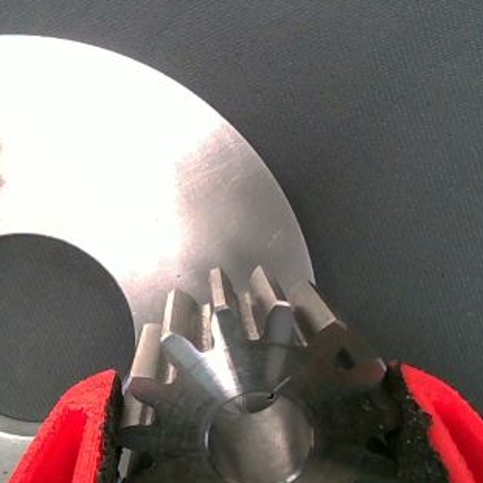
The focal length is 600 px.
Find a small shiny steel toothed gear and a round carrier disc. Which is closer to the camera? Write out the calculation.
Small shiny steel toothed gear: at (260, 415), depth ≈ 8.8 cm
Round carrier disc: at (111, 160), depth ≈ 13.1 cm
Depths: 8.8 < 13.1
Closer: small shiny steel toothed gear
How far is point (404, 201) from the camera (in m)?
0.142
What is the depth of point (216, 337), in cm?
8.7
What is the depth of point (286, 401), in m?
0.089
